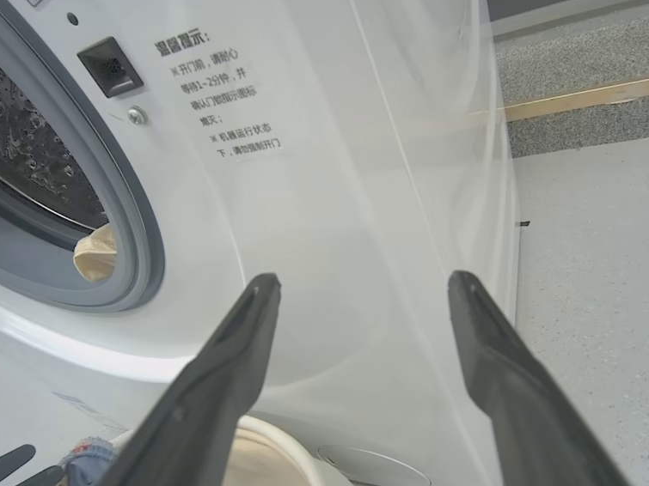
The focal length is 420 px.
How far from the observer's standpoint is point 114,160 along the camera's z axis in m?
0.24

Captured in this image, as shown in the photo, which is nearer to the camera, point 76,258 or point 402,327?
point 402,327

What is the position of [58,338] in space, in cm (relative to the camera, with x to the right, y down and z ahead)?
(-28.2, 10.2, 47.6)

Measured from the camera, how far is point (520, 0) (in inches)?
35.88

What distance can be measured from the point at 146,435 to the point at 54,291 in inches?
16.01

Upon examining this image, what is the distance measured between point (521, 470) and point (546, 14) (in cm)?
110.2

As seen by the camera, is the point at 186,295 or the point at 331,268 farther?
the point at 186,295

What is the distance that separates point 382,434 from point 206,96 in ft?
0.92

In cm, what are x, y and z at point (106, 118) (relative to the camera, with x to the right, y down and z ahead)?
(-10.8, -6.2, 21.7)

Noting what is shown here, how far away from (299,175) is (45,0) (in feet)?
0.42

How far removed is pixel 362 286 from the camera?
0.688 feet

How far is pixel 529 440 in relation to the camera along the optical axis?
6.5 cm

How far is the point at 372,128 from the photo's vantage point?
17.8 cm

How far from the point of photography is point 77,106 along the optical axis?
0.22 m

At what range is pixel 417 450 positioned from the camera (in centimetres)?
33.7

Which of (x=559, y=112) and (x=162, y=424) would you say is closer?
(x=162, y=424)

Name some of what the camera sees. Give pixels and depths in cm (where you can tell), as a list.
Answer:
- basket [299,448]: 32.6 cm
- clothes [74,465]

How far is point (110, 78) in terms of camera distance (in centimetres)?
19.6
